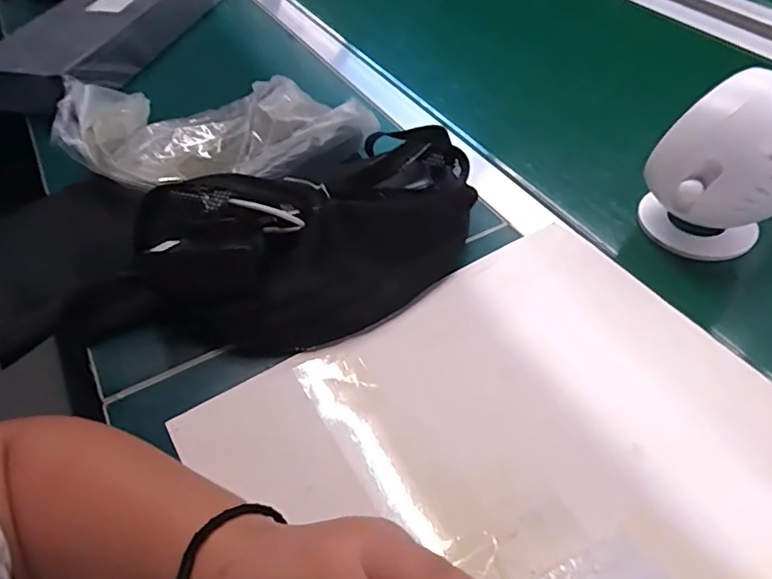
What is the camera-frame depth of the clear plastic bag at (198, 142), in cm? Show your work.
Opposite edges: (52, 129), (378, 127)
Physical size across the view ≈ 30.7 cm
Apparent size = √((378 − 52)² + (129 − 127)²) = 326 px
Focal length ≈ 580 px
Distance = focal length × physical size ÷ apparent size = 580 × 30.7 ÷ 326 = 54.6 cm
